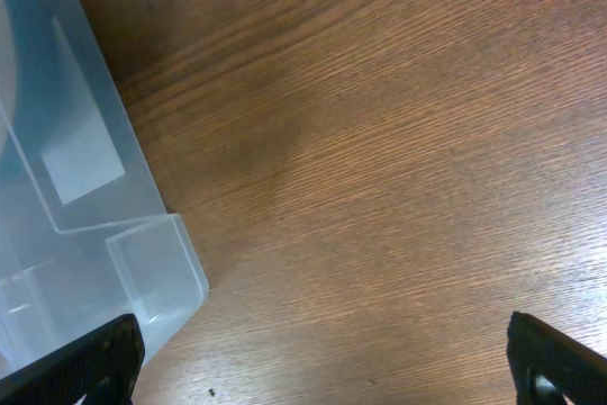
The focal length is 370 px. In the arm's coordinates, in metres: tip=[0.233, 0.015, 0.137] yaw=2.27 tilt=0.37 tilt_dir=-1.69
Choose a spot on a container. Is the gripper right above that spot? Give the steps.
Container: pixel (79, 257)
Going straight down, the gripper lands at: (376, 219)
Offset right in the picture ≈ -0.244 m
Offset up in the picture ≈ -0.045 m
Picture right, in the arm's axes = (cos(yaw), sin(yaw)) = (cos(2.27), sin(2.27)) = (-0.644, 0.765)
Picture up, in the arm's axes = (-sin(yaw), cos(yaw)) = (-0.765, -0.644)
Move = offset right × picture right + offset up × picture up = -0.244 × (-0.644, 0.765) + (-0.045) × (-0.765, -0.644) = (0.192, -0.158) m
Target = tip + move = (0.233, 0.015) + (0.192, -0.158) = (0.425, -0.143) m
Length of the move = √(0.192² + (-0.158)²) = 0.249 m
Lined up (within 0.02 m)? 0.249 ≥ 0.02, so no
